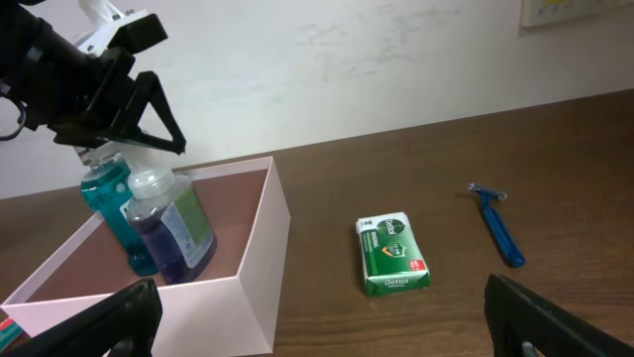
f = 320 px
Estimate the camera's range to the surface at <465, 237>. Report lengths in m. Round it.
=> Approx. 0.34 m
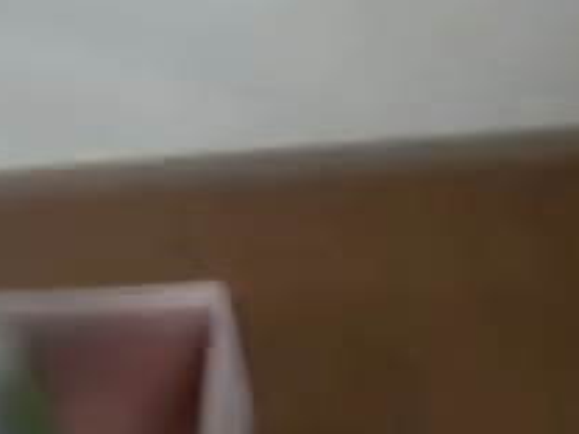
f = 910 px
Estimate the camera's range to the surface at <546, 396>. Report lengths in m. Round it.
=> Approx. 0.48 m
